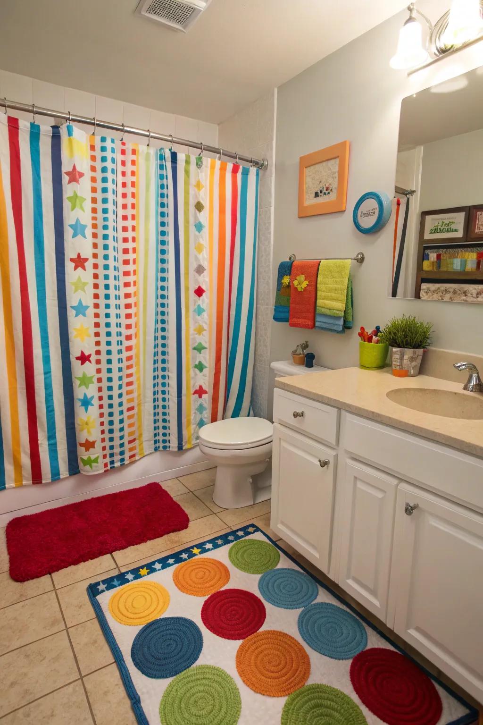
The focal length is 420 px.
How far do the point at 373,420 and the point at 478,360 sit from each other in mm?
534

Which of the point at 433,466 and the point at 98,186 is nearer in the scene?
the point at 433,466

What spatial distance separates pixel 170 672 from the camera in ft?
4.25

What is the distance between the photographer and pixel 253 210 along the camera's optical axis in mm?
2523

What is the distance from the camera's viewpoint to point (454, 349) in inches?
63.9

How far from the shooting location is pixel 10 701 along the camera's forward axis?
3.98 ft

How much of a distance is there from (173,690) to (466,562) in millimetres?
909

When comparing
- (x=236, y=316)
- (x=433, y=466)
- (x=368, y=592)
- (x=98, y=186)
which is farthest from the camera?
(x=236, y=316)

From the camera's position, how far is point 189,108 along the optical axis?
252 cm

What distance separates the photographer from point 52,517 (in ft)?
6.84

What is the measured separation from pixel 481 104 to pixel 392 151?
0.36 metres

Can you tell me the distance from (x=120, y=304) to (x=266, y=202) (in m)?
1.06

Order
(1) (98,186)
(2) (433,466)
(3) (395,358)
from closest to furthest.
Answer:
1. (2) (433,466)
2. (3) (395,358)
3. (1) (98,186)

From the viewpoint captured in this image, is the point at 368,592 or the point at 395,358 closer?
the point at 368,592

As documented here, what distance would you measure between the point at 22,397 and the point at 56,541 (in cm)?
68

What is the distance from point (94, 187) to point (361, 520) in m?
1.83

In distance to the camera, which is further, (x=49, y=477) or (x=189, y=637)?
(x=49, y=477)

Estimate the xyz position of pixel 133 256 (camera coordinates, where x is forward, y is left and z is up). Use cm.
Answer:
(217, 56, 54)

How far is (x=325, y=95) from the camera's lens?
2.03 m

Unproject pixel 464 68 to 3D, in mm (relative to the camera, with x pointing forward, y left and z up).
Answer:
(1489, -787, 1036)

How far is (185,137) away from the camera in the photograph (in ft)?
8.80

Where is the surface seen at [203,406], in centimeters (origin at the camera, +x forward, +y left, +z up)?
(255, 23, -27)

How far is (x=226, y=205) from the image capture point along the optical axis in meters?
2.44
